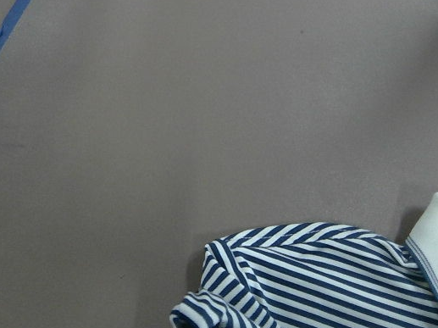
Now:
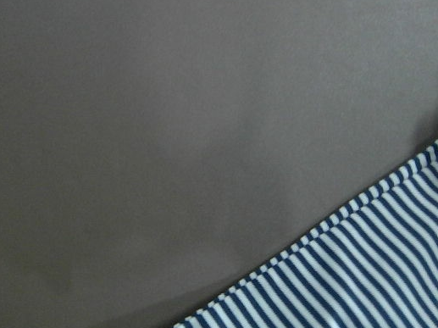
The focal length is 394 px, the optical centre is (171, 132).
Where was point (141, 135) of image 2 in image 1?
out of view
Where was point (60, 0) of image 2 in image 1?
out of view
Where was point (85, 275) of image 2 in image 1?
out of view
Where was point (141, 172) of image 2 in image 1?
out of view
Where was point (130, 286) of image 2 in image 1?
out of view
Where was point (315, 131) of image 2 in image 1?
out of view
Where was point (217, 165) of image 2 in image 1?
out of view
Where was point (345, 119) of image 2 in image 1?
out of view
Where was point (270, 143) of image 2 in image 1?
out of view
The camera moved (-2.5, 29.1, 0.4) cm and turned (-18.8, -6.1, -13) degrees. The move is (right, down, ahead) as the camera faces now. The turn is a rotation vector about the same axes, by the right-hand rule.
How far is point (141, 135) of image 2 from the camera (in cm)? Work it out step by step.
In image 1: out of view, so can't triangulate
Estimated depth ≈ 19.2 cm
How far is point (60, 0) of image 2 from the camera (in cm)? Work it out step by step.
In image 1: out of view, so can't triangulate
Estimated depth ≈ 19.7 cm
